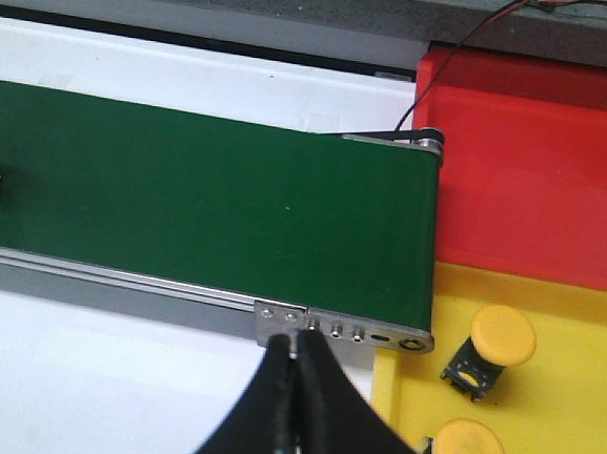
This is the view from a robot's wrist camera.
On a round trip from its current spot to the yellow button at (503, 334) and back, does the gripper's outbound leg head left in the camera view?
no

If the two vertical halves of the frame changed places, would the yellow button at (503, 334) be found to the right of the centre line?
no

